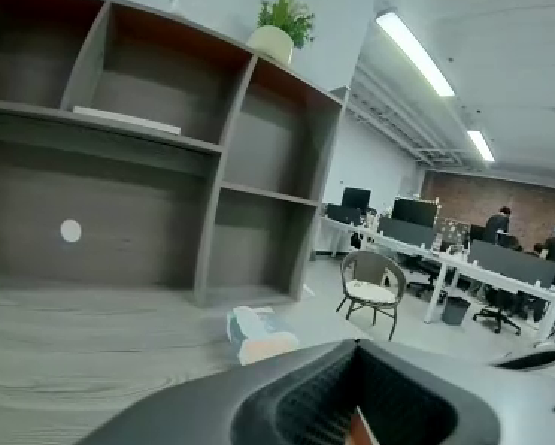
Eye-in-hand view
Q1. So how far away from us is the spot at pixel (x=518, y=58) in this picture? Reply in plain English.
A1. Seen from the camera, the spot at pixel (x=518, y=58) lies at a depth of 1.039 meters.

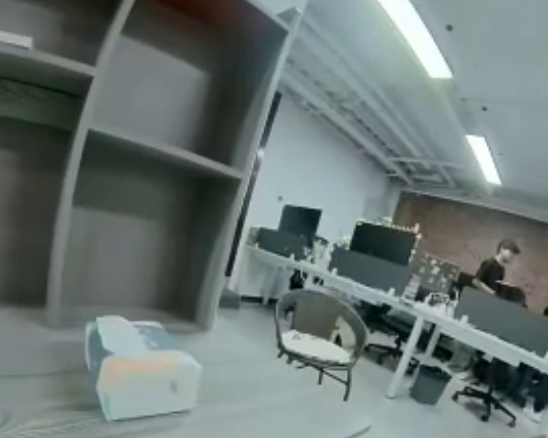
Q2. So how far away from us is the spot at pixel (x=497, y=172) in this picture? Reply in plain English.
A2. Seen from the camera, the spot at pixel (x=497, y=172) lies at a depth of 3.327 meters.

